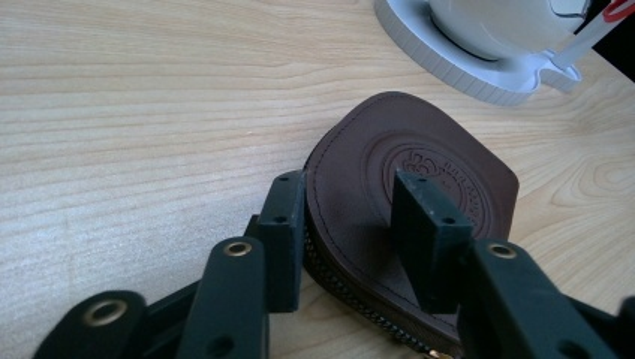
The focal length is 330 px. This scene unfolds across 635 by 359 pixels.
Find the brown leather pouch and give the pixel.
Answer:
(420, 168)

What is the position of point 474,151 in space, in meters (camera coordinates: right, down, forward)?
(0.072, -0.013, 0.149)

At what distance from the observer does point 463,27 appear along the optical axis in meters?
0.255

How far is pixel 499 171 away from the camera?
0.149 metres

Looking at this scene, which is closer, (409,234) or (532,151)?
(409,234)

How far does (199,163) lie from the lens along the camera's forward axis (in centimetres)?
12.9

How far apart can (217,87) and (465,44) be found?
0.213 m

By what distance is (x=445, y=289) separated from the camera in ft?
0.242

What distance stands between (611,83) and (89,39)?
24.06 inches

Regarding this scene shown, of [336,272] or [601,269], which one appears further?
[601,269]

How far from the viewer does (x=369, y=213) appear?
3.76 inches

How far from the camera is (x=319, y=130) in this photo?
166mm

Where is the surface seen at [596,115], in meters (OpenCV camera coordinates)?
(0.303, -0.069, 0.350)

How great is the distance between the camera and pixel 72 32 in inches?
5.62

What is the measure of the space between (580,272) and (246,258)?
0.201 metres

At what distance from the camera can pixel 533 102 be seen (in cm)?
30.3

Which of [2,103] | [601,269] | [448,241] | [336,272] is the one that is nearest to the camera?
[448,241]

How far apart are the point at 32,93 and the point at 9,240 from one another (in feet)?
0.195
